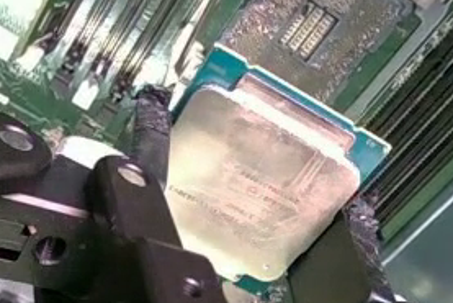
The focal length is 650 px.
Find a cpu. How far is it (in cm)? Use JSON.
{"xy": [259, 180], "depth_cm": 14.2}
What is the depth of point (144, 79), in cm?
25.0
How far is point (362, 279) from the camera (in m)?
0.132
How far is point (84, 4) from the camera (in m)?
0.231
